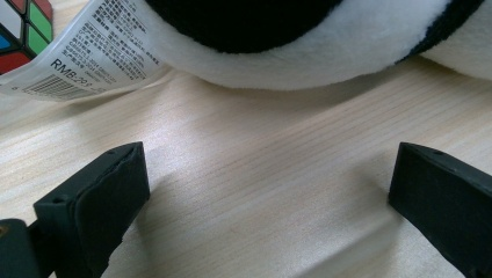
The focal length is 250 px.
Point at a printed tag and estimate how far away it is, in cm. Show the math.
Pixel: (100, 59)
Opposite edges: (74, 20), (86, 95)
Apparent size = √((86 − 74)² + (95 − 20)²) = 76 px
Real size ≈ 2.9 cm
Distance from the camera = focal length × real size ÷ apparent size = 250 × 2.9 ÷ 76 = 9.5 cm
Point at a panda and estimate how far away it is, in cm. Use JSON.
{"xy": [275, 44], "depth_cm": 6.0}
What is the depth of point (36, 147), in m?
0.11
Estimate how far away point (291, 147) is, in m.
0.11
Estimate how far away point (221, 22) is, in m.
0.06
